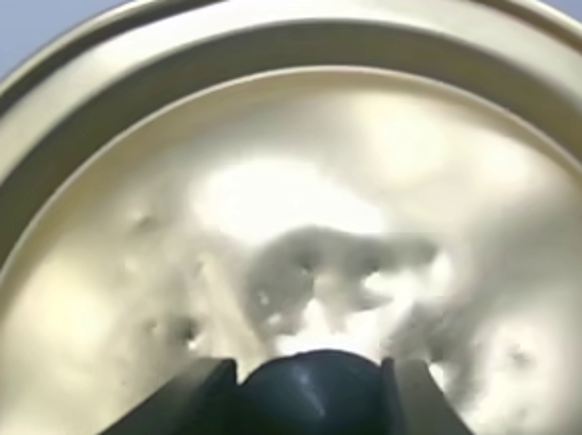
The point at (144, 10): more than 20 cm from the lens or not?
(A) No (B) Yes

A

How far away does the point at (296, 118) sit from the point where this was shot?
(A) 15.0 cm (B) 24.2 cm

A

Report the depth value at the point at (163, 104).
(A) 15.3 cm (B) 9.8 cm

A

